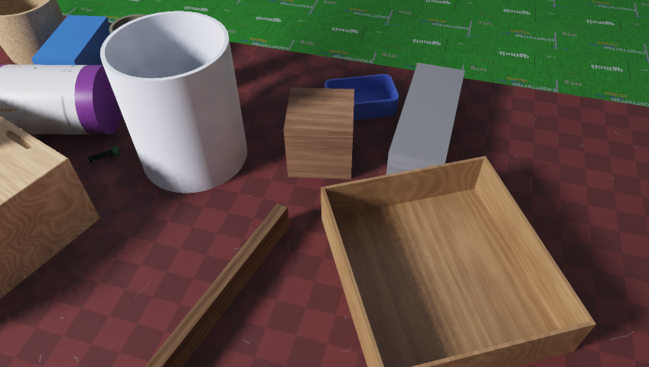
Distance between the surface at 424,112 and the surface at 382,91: 8.3 centimeters
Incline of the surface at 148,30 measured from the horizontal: 90 deg
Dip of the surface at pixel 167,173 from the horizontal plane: 90 deg
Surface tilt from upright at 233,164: 0 deg
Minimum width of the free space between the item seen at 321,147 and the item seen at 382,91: 1.9 centimeters
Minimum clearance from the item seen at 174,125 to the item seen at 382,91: 8.1 centimeters
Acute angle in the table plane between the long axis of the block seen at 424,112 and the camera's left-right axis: 73 deg
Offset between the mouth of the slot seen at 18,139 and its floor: 0.3 centimeters
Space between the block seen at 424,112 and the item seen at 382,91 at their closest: 0.9 centimeters
